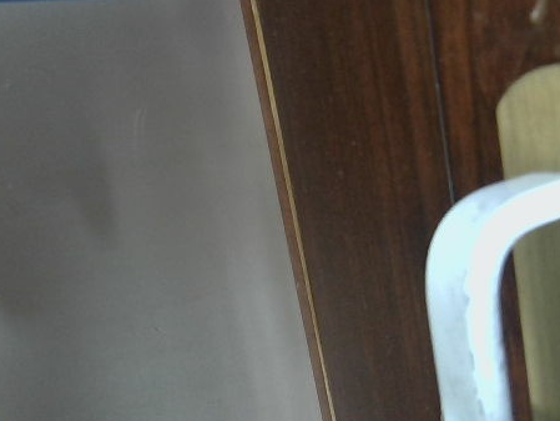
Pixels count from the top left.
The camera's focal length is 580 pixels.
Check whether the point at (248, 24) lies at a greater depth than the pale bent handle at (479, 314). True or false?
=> True
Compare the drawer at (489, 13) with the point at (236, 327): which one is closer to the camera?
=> I'd say the drawer at (489, 13).
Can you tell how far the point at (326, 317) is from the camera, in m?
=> It's about 0.261 m away.
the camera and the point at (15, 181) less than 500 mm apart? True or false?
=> True
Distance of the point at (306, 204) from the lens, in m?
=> Depth: 0.251 m.
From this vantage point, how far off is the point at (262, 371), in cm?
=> Approximately 28.1 cm.
